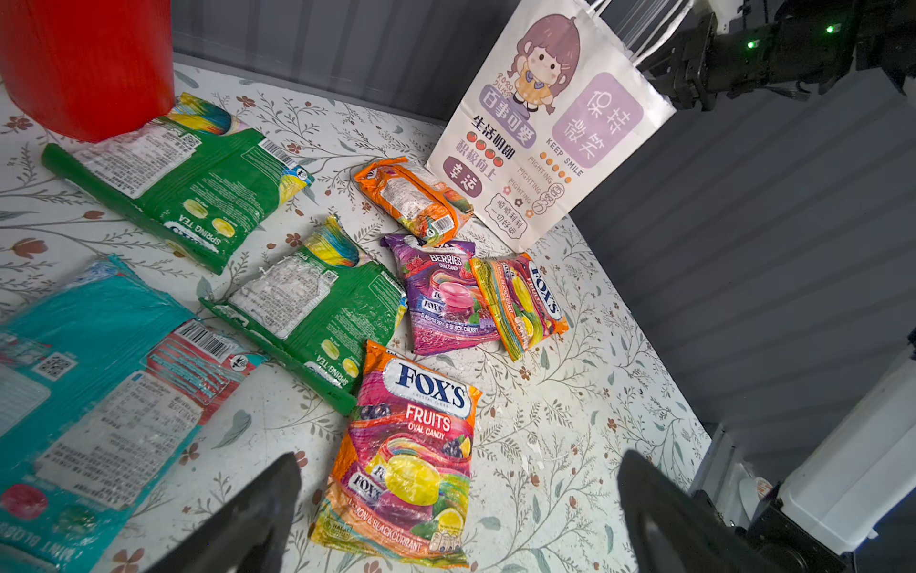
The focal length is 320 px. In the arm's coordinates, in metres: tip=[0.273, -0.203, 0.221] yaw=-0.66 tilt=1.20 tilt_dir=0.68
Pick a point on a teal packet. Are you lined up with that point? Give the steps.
Teal packet: at (119, 373)
Spot straight below the gripper: (318, 525)
Gap right in the picture ≈ -0.139 m
Gap up in the picture ≈ 0.068 m
Picture right, in the arm's axes = (cos(yaw), sin(yaw)) = (cos(-0.66), sin(-0.66)) = (0.790, -0.613)
Picture up, in the arm's axes = (-sin(yaw), cos(yaw)) = (0.613, 0.790)
Move = gap right × picture right + gap up × picture up = -0.139 × (0.790, -0.613) + 0.068 × (0.613, 0.790) = (-0.068, 0.139) m
Target = tip + move = (0.273, -0.203) + (-0.068, 0.139) = (0.205, -0.064) m
Length of the move = √((-0.068)² + 0.139²) = 0.155 m
Lined up (within 0.02 m)? 0.155 ≥ 0.02, so no
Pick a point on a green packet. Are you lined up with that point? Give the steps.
Green packet: at (192, 175)
Spot straight below the gripper: (318, 525)
Gap right in the picture ≈ -0.168 m
Gap up in the picture ≈ 0.226 m
Picture right, in the arm's axes = (cos(yaw), sin(yaw)) = (cos(-0.66), sin(-0.66)) = (0.790, -0.613)
Picture up, in the arm's axes = (-sin(yaw), cos(yaw)) = (0.613, 0.790)
Move = gap right × picture right + gap up × picture up = -0.168 × (0.790, -0.613) + 0.226 × (0.613, 0.790) = (0.006, 0.282) m
Target = tip + move = (0.273, -0.203) + (0.006, 0.282) = (0.279, 0.079) m
Length of the move = √(0.006² + 0.282²) = 0.282 m
Lined up (within 0.02 m)? 0.282 ≥ 0.02, so no
